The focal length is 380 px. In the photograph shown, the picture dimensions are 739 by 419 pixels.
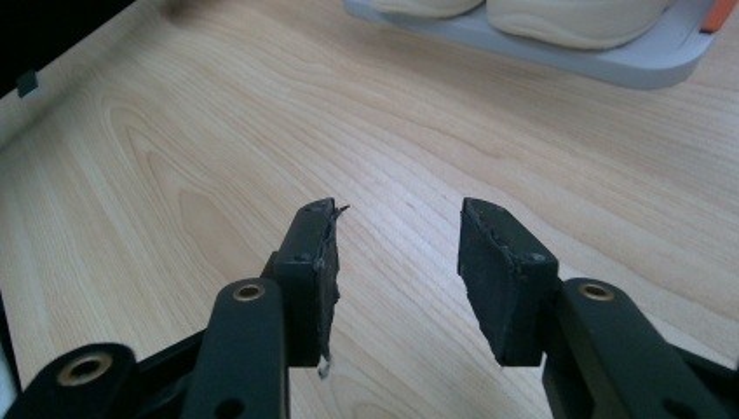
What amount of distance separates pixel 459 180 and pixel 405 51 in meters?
0.112

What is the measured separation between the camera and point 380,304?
0.168 metres

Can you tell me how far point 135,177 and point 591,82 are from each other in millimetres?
293

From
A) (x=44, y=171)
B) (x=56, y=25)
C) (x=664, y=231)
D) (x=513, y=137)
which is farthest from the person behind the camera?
(x=56, y=25)

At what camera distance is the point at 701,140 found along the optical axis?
16.4 cm

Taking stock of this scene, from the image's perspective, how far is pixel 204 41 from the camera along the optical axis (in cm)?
33.8

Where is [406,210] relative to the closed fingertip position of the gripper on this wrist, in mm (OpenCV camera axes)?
(10, -8, 76)

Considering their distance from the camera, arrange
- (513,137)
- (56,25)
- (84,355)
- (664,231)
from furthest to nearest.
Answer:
(56,25) > (513,137) > (664,231) > (84,355)

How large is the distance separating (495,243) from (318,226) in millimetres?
40

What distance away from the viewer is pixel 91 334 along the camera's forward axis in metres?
0.206

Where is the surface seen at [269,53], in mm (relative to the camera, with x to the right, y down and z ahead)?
(-78, -124, 297)

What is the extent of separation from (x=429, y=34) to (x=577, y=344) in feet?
0.775

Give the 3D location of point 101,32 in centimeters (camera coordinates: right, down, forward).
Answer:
(-29.3, -19.6, 41.3)

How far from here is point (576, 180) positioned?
0.171m

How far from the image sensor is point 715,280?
0.136m

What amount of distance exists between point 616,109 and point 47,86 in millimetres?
494

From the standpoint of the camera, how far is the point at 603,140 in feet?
0.581

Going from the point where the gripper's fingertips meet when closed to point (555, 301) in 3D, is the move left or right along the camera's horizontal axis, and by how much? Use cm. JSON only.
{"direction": "right", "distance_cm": 2.8}

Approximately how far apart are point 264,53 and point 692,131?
27.7cm

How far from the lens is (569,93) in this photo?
196 mm

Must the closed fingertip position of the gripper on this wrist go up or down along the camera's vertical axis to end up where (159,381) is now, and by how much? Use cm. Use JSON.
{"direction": "down", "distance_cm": 2.0}

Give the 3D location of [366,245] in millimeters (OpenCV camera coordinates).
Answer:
(0, 17, 184)

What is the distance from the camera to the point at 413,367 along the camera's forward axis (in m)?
0.150

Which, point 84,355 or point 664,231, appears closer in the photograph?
point 84,355

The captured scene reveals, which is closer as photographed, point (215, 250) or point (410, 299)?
point (410, 299)

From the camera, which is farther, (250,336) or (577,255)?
(577,255)

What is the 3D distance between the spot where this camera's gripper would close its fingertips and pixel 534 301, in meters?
0.046
